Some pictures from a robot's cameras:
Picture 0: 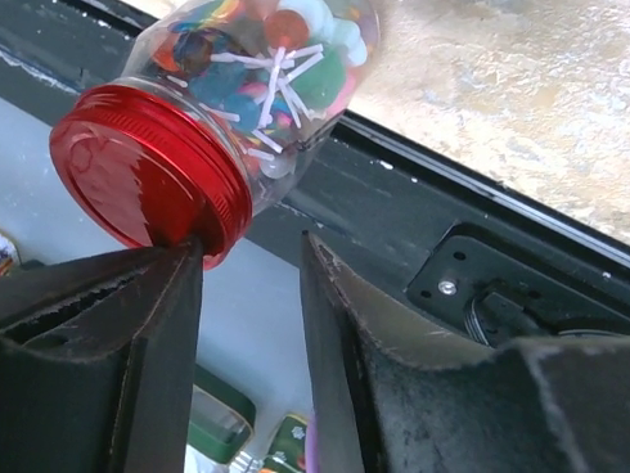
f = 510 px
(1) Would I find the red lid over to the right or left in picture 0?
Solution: left
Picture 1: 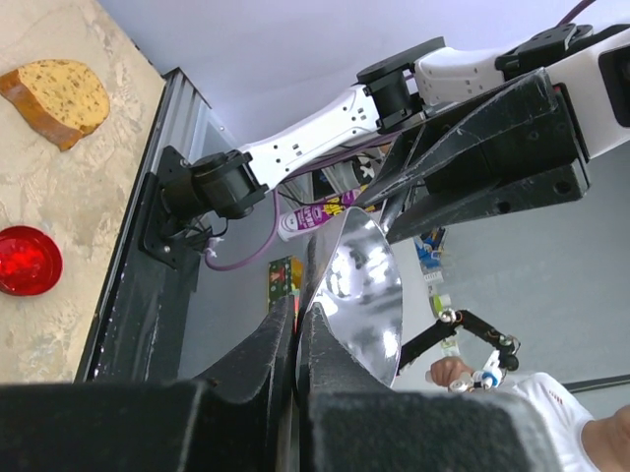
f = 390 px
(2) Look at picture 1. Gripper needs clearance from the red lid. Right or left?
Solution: right
